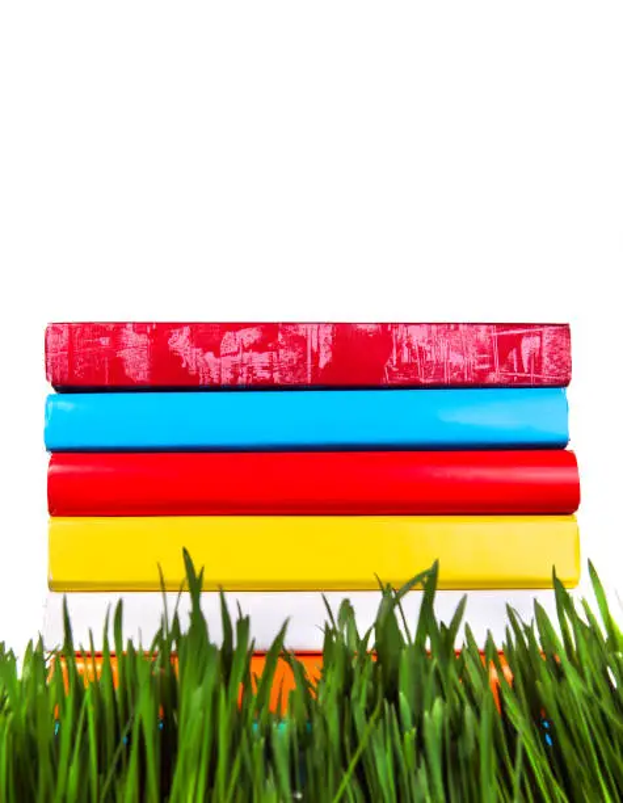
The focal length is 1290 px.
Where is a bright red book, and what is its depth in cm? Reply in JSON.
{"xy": [315, 480], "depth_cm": 51.7}
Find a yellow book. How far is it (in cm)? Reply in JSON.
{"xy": [316, 551], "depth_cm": 52.0}
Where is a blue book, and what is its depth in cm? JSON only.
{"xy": [306, 419], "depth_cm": 51.8}
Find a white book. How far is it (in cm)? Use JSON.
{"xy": [280, 610], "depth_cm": 51.7}
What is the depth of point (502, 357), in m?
0.521
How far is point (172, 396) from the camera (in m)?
0.518
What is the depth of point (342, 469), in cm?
51.8
